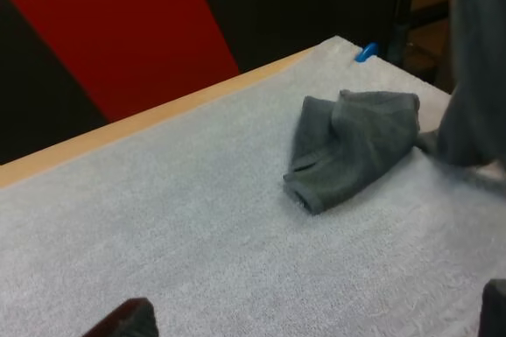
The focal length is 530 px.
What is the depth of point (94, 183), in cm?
56.4
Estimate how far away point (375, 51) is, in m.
0.783
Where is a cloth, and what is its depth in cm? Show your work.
Position in the image: (351, 139)
Endpoints: (293, 150), (404, 155)
Apparent span = √((404 - 293)² + (155 - 150)²) = 111 px
Real span ≈ 12.7 cm
Depth = focal length · real span / apparent span = 530 · 12.7 / 111 = 60.6 cm
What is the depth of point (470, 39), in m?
0.393
